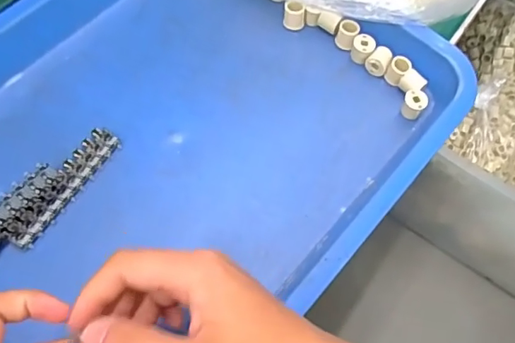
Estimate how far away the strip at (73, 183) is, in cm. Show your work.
Edges: (110, 131), (12, 245)
Actual size ≈ 11.6 cm
Size in pixels = sqrt((110 - 12)^2 + (245 - 131)^2) = 150 px
Focal length ≈ 500 px
Depth = focal length * actual size / size in pixels = 500 * 11.6 / 150 = 38.7 cm
